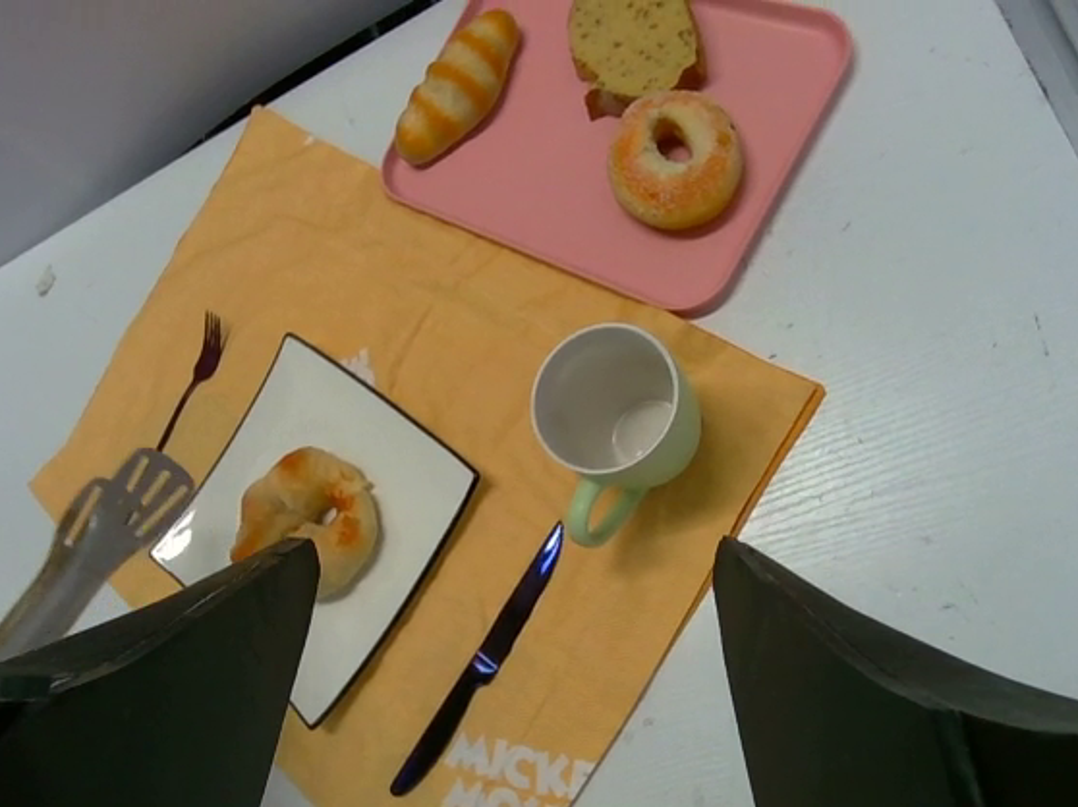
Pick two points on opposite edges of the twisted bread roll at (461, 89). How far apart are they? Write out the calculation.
Physical span: about 5.6 cm
Edges: (428, 68), (490, 109)
Apparent span = sqrt((490 - 428)^2 + (109 - 68)^2) = 74 px
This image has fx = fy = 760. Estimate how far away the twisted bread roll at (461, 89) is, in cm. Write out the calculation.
Depth = focal length * physical span / apparent span = 760 * 5.6 / 74 = 57.5 cm
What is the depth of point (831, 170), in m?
0.473
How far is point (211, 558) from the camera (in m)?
0.602
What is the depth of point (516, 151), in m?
0.565
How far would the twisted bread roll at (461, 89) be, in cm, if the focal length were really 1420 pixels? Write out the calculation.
Depth = focal length * physical span / apparent span = 1420 * 5.6 / 74 = 107.5 cm
